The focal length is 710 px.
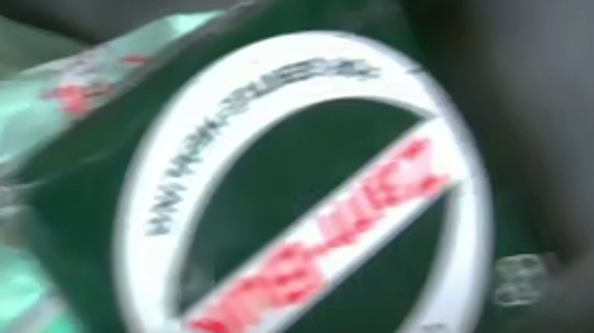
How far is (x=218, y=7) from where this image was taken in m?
0.149

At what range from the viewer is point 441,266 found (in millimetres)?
109

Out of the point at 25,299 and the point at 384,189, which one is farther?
the point at 25,299

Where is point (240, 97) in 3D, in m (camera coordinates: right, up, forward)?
(-0.008, 0.010, 0.102)

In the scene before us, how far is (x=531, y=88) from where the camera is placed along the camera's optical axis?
15.6 cm

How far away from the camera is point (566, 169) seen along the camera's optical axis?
15.7cm

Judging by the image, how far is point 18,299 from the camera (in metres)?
0.133

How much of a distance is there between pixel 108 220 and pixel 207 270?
1.5cm

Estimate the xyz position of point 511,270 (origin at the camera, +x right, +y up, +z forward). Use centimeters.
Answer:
(3.2, -1.6, 11.7)

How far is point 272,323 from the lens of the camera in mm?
100

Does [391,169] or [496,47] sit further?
[496,47]

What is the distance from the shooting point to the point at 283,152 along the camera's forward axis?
102 millimetres

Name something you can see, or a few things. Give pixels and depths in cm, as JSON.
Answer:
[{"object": "dark green pack", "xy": [303, 244], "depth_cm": 10.2}]

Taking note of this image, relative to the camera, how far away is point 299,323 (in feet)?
0.333

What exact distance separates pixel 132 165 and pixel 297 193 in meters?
0.023

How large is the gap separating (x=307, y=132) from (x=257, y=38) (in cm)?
1.5

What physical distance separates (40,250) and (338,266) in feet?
0.138
